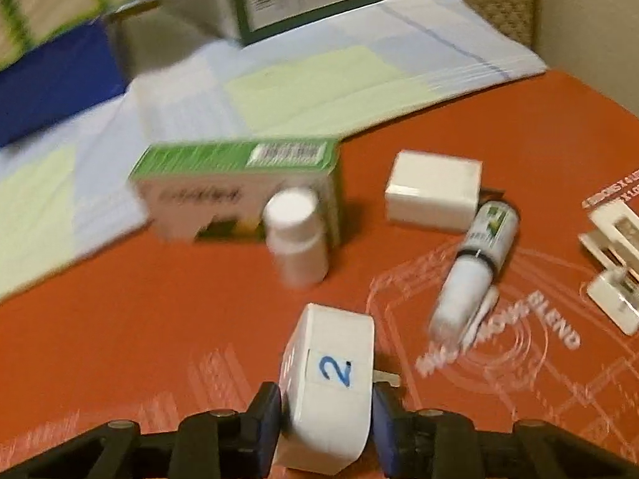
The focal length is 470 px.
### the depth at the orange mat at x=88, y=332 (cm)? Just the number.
24.2

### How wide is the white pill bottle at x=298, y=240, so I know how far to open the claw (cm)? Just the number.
3.0

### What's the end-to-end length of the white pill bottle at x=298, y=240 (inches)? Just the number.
2.1

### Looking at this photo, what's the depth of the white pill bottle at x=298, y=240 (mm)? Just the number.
223

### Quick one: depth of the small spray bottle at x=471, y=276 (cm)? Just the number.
21.8

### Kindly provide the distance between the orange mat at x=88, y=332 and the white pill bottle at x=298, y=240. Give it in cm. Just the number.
13.4

